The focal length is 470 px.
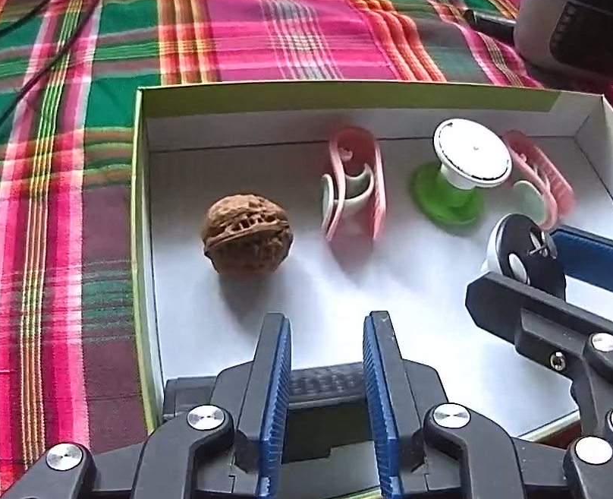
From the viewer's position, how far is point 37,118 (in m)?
0.188

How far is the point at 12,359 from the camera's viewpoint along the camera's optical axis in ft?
0.443

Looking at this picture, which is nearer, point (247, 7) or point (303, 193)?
point (303, 193)

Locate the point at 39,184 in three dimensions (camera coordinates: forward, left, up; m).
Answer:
(0.171, 0.111, 0.024)

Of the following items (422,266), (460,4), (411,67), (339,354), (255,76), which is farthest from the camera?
(460,4)

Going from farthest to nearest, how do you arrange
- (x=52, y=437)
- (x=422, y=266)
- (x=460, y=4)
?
(x=460, y=4), (x=422, y=266), (x=52, y=437)

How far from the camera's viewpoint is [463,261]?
0.605 feet

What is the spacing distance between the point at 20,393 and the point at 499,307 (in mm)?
156

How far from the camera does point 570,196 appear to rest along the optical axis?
0.641 feet

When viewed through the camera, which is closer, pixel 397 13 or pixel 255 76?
pixel 255 76

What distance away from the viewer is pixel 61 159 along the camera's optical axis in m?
0.178

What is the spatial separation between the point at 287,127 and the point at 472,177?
3.09 inches

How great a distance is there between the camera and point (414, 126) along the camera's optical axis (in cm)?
20.8

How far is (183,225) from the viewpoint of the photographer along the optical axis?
0.171 meters

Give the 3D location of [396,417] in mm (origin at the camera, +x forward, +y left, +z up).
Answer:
(82, -16, -31)

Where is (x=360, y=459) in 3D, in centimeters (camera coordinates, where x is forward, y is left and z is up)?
(13.8, -1.6, -6.7)

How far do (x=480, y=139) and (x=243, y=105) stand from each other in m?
0.097

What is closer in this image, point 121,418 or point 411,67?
point 121,418

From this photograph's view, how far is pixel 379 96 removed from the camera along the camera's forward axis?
0.616ft

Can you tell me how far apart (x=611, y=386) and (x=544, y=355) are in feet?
0.080

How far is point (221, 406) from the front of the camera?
0.287 ft

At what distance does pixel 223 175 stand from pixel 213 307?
58mm

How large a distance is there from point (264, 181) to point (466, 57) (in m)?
0.176
